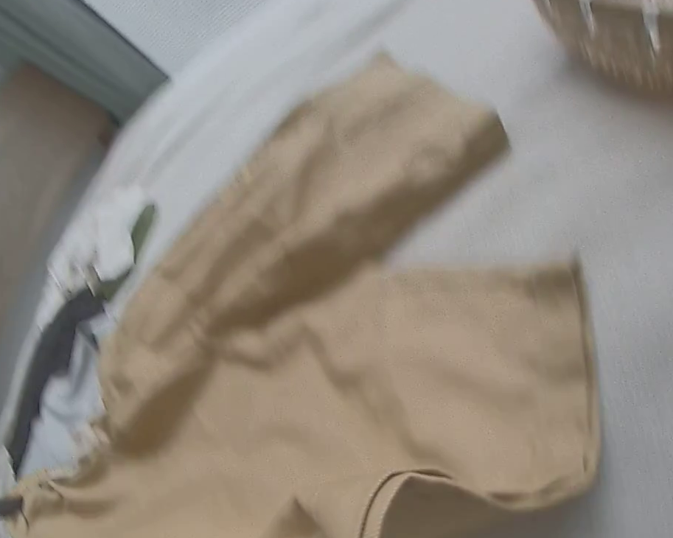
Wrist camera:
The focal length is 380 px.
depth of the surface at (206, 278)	29.4 cm.
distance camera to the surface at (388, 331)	20.5 cm.
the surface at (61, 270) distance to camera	61.6 cm.
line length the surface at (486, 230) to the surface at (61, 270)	71.1 cm.
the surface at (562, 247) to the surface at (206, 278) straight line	24.6 cm.
